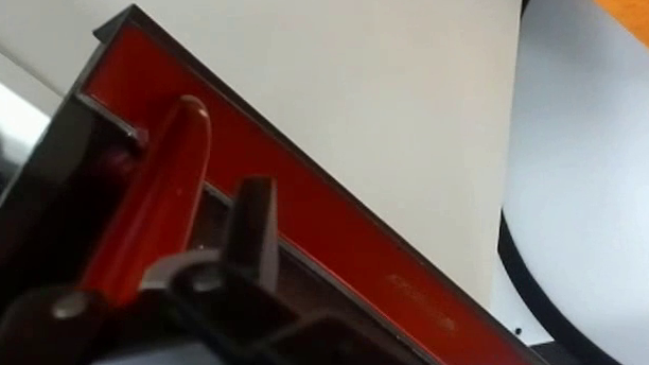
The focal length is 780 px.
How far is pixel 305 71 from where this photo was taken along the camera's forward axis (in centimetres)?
58.0

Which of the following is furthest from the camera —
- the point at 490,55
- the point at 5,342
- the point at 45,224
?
the point at 490,55

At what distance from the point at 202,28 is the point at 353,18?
0.595 feet

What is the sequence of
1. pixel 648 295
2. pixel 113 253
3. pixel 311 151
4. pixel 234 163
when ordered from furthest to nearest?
1. pixel 648 295
2. pixel 311 151
3. pixel 234 163
4. pixel 113 253

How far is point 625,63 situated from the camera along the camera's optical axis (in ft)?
3.524

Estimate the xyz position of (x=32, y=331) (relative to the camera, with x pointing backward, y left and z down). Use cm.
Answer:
(-10.5, 3.8, 1.9)

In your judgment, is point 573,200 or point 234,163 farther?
point 573,200

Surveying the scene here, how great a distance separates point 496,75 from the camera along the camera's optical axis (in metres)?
0.808

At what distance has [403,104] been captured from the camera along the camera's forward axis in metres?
0.654

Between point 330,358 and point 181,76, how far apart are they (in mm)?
225

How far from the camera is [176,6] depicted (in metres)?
0.510

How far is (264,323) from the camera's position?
0.347ft

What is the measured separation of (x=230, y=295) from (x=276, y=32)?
478 millimetres

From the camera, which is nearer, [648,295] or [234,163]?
[234,163]

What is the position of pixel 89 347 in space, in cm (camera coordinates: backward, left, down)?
(-10.3, 3.0, 2.1)

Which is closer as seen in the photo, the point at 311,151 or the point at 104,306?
the point at 104,306

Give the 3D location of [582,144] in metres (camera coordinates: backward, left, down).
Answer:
(-1.099, -0.368, -0.054)

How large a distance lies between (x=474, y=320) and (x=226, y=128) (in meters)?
0.179

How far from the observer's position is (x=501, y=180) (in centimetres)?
72.2

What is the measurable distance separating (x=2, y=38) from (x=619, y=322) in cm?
85.6

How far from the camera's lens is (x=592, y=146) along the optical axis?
3.569 ft

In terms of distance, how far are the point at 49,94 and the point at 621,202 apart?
0.831 meters

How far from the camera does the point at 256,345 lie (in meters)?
0.098
